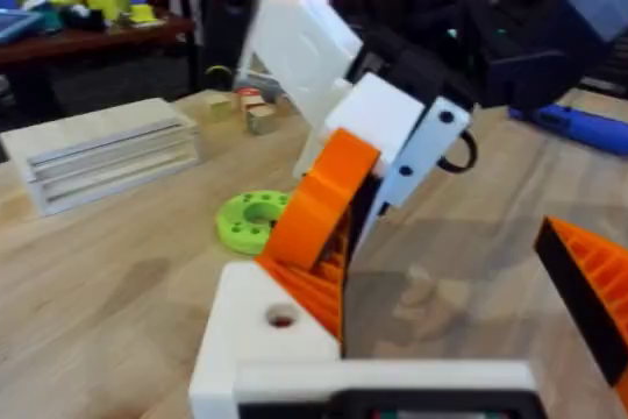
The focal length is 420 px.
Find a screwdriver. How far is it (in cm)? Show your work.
Position in the image: (607, 134)
Edges: (580, 143), (589, 115)
Apparent span = √((589 - 580)² + (143 - 115)²) = 29 px
Physical span ≈ 4.2 cm
Depth = focal length × physical span / apparent span = 420 × 4.2 / 29 = 60.8 cm
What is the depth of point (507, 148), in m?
0.625
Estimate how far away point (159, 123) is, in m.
0.515
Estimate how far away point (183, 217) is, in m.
0.455
